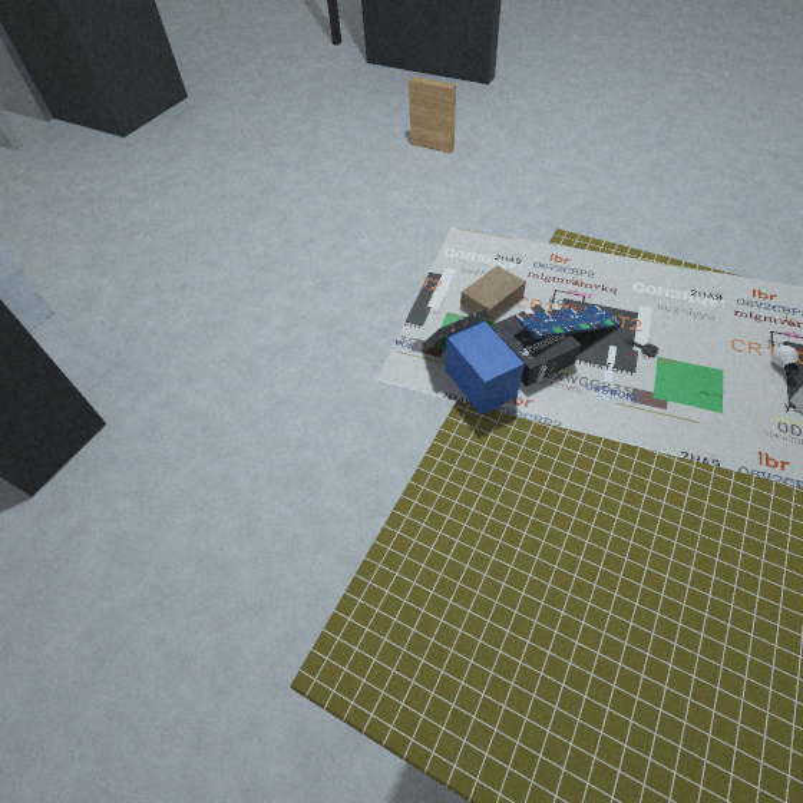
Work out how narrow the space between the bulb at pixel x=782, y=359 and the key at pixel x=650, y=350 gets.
5.5 in.
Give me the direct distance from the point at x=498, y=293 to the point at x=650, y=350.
8.8 in.
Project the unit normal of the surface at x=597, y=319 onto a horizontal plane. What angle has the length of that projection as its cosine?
69°.
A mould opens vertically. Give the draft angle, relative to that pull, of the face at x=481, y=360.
90°.
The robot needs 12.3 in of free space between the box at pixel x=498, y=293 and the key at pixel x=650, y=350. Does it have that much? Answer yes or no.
No.
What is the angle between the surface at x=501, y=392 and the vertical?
0°.
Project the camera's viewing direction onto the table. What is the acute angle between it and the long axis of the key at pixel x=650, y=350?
48°.
